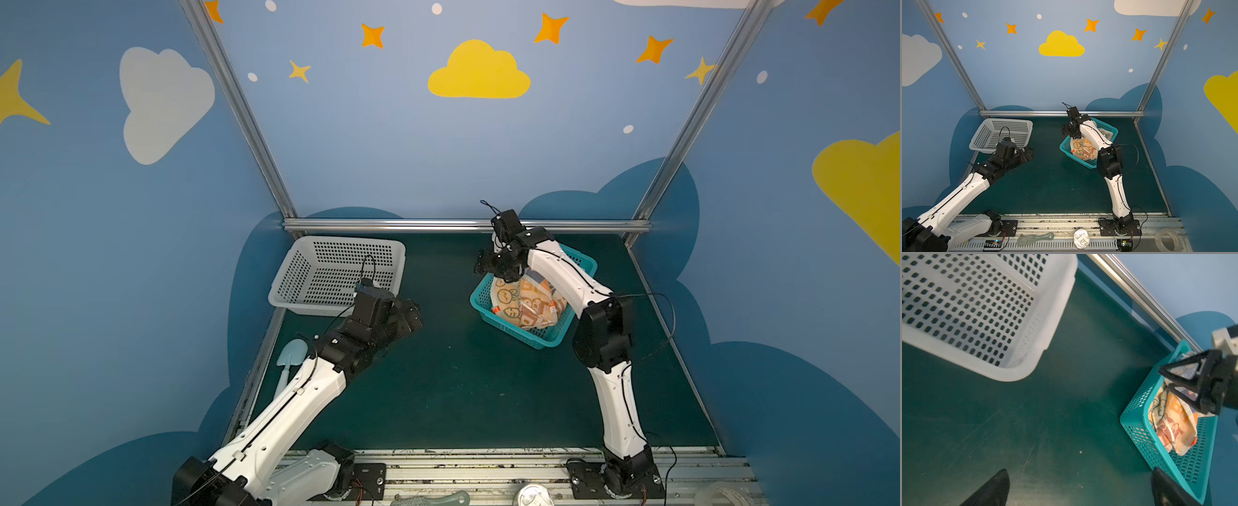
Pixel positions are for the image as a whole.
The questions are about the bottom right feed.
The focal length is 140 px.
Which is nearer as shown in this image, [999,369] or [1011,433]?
[999,369]

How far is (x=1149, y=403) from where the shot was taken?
257mm

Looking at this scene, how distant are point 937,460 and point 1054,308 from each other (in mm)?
245

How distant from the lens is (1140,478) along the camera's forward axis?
0.339m

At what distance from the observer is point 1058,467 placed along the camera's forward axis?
26.0cm

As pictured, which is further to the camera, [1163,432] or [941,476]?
[1163,432]

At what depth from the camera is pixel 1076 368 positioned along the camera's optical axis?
32.2 cm

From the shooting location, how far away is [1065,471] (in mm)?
264

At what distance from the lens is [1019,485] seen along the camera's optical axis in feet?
0.748

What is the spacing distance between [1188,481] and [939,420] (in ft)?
1.693

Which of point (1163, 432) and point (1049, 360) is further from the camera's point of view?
point (1163, 432)

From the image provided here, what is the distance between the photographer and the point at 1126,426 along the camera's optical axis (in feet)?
1.050

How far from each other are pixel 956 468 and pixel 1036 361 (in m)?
0.179

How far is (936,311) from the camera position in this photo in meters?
0.226

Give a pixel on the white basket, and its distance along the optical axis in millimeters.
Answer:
(1048, 326), 192 millimeters

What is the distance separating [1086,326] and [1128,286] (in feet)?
0.601

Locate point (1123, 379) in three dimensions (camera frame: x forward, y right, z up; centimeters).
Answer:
(38.4, 15.2, 0.0)

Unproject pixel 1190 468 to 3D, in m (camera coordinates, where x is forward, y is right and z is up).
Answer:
(0.337, 0.318, -0.218)
